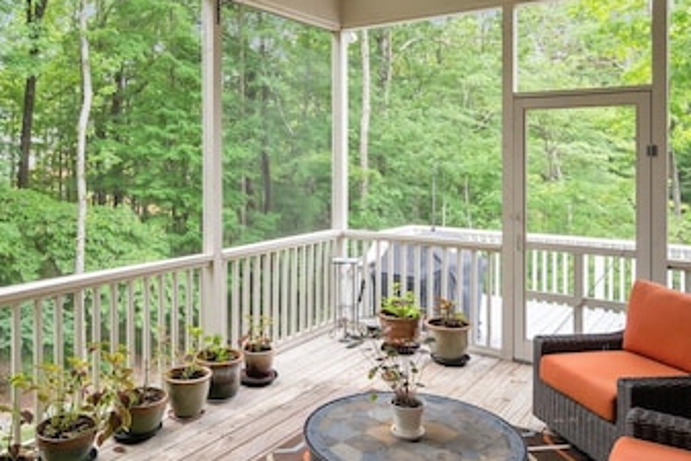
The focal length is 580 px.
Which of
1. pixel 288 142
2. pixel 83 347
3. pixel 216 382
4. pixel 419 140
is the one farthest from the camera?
pixel 419 140

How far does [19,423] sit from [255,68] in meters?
3.06

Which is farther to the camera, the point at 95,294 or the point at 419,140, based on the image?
the point at 419,140

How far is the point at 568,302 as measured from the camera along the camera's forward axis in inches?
187

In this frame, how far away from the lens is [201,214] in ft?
13.7

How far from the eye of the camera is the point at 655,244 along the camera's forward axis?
4.34 metres

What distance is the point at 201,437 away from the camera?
11.0ft

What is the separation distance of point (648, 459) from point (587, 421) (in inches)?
34.5

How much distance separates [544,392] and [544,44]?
118 inches

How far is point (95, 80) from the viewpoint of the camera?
3.62 metres

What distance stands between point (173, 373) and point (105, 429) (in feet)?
2.22

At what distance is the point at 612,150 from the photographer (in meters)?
4.38

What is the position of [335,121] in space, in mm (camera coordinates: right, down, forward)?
(-128, -1071, 5576)

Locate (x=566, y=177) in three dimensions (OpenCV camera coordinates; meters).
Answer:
(1.65, -0.43, 4.60)

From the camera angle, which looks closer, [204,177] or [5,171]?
[5,171]

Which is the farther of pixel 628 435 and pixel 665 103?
pixel 665 103

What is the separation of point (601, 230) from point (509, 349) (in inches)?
46.5

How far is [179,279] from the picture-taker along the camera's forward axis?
12.9 feet

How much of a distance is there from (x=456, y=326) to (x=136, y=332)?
248cm

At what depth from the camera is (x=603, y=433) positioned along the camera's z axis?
3033mm

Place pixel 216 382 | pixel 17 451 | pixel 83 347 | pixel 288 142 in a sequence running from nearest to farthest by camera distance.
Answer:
1. pixel 17 451
2. pixel 83 347
3. pixel 216 382
4. pixel 288 142

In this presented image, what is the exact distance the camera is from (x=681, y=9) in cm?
653

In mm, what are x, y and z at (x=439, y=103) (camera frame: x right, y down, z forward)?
(1135, -1611, 7292)
